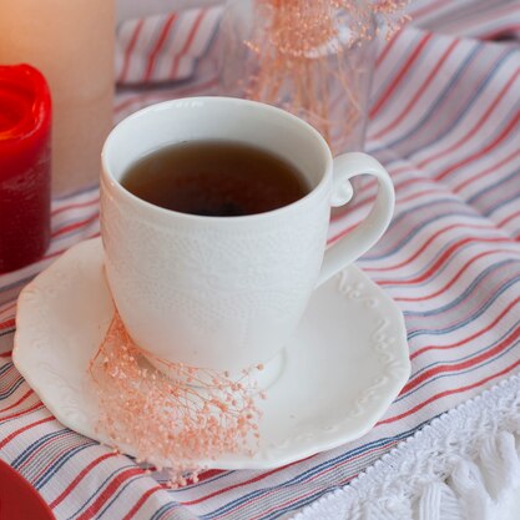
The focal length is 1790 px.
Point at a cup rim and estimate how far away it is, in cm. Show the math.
Location: (217, 218)
Edges: (100, 161), (332, 163)
Apparent size = √((332 − 100)² + (163 − 161)²) = 232 px
Actual size ≈ 8.6 cm
Distance from the camera = focal length × actual size ÷ apparent size = 1790 × 8.6 ÷ 232 = 66.4 cm
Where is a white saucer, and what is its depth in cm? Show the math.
Location: (293, 407)
Edges: (16, 336), (405, 380)
Apparent size = √((405 − 16)² + (380 − 336)²) = 391 px
Actual size ≈ 15.7 cm
Distance from the camera = focal length × actual size ÷ apparent size = 1790 × 15.7 ÷ 391 = 71.9 cm
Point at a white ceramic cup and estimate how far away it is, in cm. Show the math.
Location: (227, 257)
Edges: (125, 324), (329, 150)
Apparent size = √((329 − 125)² + (324 − 150)²) = 268 px
Actual size ≈ 10.1 cm
Distance from the camera = focal length × actual size ÷ apparent size = 1790 × 10.1 ÷ 268 = 67.5 cm
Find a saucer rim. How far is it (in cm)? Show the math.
Location: (230, 458)
Edges: (13, 357), (394, 398)
Apparent size = √((394 − 13)² + (398 − 357)²) = 383 px
Actual size ≈ 14.7 cm
Distance from the camera = focal length × actual size ÷ apparent size = 1790 × 14.7 ÷ 383 = 68.7 cm
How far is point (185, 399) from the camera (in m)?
0.704
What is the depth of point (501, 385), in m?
0.733
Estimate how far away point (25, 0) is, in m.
0.797
